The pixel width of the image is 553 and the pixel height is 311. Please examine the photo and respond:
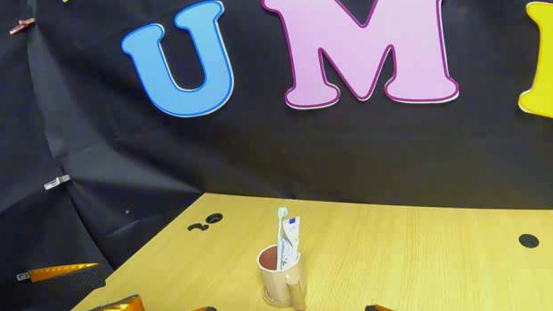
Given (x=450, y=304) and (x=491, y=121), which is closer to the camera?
(x=450, y=304)

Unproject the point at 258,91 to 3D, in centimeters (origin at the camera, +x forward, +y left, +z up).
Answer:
(68.2, 4.4, 17.6)

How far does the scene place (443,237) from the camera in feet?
1.964

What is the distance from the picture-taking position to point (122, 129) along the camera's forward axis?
2.928 feet

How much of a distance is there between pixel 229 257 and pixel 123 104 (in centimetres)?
63.3

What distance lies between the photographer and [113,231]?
1.033 m

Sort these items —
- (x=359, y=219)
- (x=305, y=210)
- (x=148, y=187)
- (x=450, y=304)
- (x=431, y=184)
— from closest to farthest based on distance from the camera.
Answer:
(x=450, y=304) → (x=431, y=184) → (x=359, y=219) → (x=305, y=210) → (x=148, y=187)

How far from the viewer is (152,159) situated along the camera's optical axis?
3.112ft

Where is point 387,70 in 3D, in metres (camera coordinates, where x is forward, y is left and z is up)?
(0.554, -0.231, 0.209)

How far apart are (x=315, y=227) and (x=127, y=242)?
2.723 feet

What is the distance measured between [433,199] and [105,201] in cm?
116.0

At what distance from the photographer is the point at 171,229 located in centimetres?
88.8

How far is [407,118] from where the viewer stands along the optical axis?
0.598m

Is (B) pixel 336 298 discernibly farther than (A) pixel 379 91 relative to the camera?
No

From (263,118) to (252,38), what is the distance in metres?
0.232

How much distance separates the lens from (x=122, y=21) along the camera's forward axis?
653 mm

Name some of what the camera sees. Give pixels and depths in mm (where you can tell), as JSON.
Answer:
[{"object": "desktop", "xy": [428, 274], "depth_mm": 499}, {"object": "cup", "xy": [281, 278], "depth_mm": 465}, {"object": "toothpaste tube", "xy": [288, 237]}]

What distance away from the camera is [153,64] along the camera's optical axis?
0.712 metres
